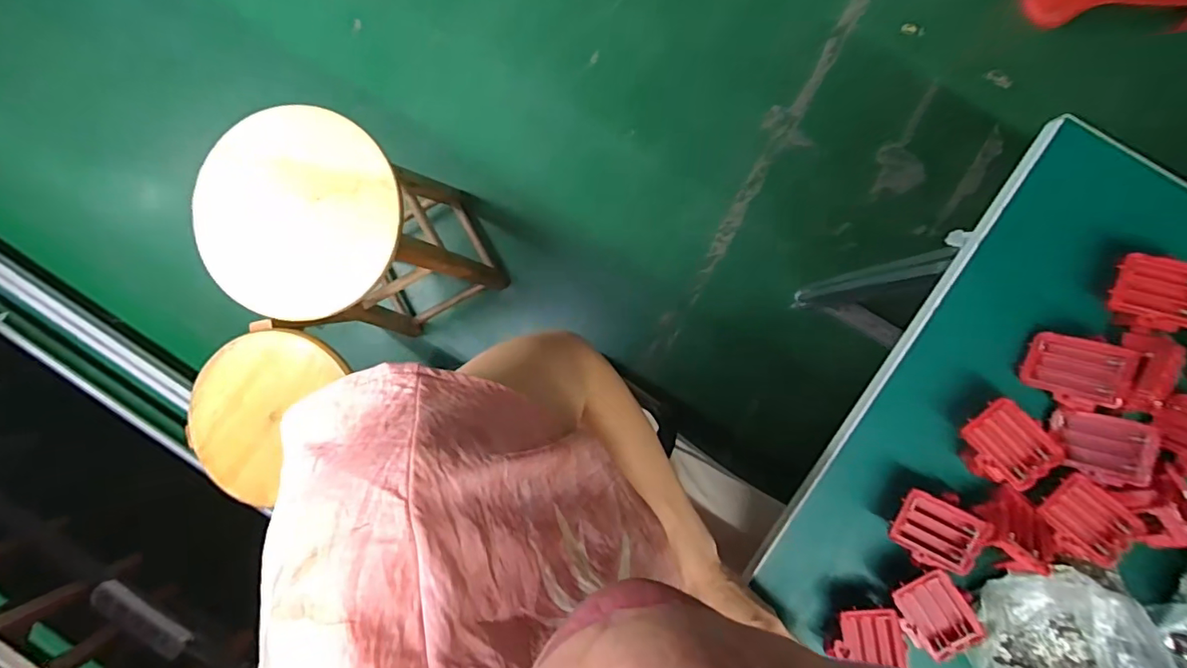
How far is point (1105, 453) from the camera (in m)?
0.42
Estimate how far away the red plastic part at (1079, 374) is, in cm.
42.8
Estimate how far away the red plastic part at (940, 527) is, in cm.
44.1
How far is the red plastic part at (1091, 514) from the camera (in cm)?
42.6
